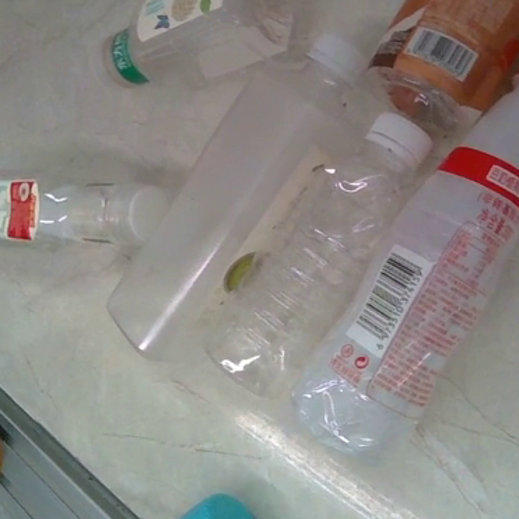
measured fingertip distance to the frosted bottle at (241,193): 0.205 metres
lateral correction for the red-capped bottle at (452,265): Right
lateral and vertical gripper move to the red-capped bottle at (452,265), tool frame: Right: 0.076 metres, then down: 0.042 metres
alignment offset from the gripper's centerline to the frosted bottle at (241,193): Left: 0.013 metres, then down: 0.042 metres
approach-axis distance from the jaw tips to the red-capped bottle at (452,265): 0.128 metres
